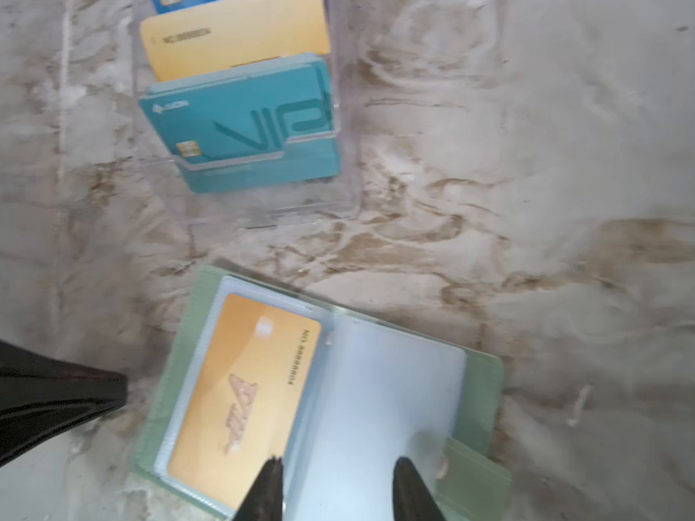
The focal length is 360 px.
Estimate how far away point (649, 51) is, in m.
0.180
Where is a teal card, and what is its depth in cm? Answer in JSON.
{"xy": [247, 120], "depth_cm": 17.2}
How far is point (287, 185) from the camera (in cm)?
20.2
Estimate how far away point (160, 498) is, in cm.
17.9
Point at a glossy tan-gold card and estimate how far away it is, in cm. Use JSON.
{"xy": [237, 399], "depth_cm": 17.2}
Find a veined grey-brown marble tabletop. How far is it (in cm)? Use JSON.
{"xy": [612, 288], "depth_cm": 15.8}
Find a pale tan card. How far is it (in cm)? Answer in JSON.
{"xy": [237, 31], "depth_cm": 16.5}
